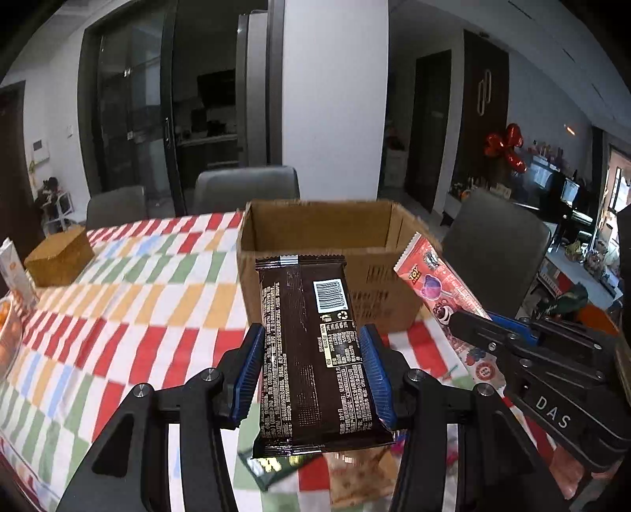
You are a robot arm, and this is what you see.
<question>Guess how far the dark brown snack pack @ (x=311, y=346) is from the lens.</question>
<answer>~11.3cm.</answer>
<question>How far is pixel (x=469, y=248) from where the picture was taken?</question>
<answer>~71.0cm.</answer>
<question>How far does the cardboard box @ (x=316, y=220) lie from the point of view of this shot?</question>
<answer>~36.5cm.</answer>
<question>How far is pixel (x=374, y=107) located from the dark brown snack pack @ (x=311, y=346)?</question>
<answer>~143.6cm.</answer>
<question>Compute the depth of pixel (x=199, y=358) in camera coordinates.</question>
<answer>~29.0cm.</answer>
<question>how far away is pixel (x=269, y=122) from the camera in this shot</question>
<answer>~116.0cm.</answer>
